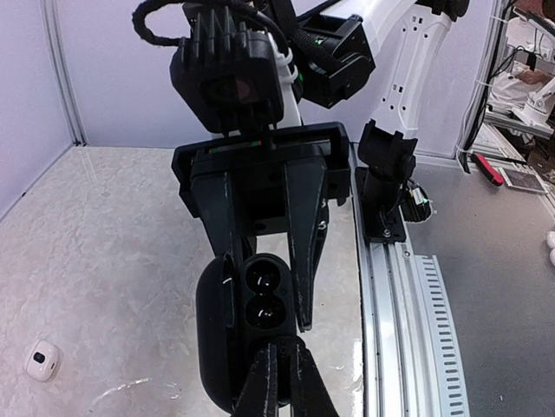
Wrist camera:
Can you tell how far the spot at pixel (95,296) is from the camera?
Options: 744 millimeters | 366 millimeters | 3081 millimeters | 1514 millimeters
366 millimeters
Give an estimate of the distance between the spot at pixel (35,370) and the spot at pixel (475,297).
Options: 1268 millimeters | 600 millimeters
600 millimeters
Which has the lower depth value, the spot at pixel (35,370) or the spot at pixel (505,182)?
Options: the spot at pixel (505,182) | the spot at pixel (35,370)
the spot at pixel (35,370)
Estimate the real-world distance between the spot at pixel (35,322) and the spot at pixel (505,182).
Options: 968 millimeters | 1645 millimeters | 570 millimeters
968 millimeters
Work out whether the spot at pixel (50,261) or the spot at pixel (363,112) is the more distant one.
Options: the spot at pixel (50,261) | the spot at pixel (363,112)
the spot at pixel (363,112)
Range to the spot at pixel (475,297)?
Options: 375 millimeters | 174 millimeters
375 millimeters
Give me the range from the camera to the spot at pixel (35,322).
Options: 317 millimeters | 656 millimeters
317 millimeters
